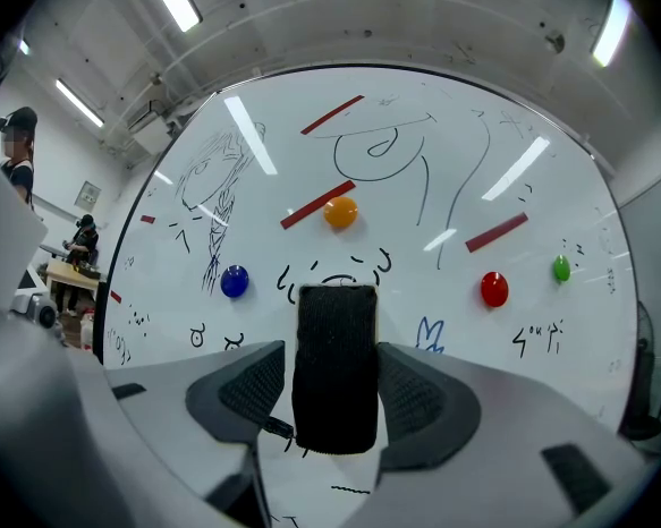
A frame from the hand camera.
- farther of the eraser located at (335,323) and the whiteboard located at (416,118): The whiteboard.
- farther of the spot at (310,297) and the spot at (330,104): The spot at (330,104).
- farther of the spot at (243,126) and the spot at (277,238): The spot at (243,126).
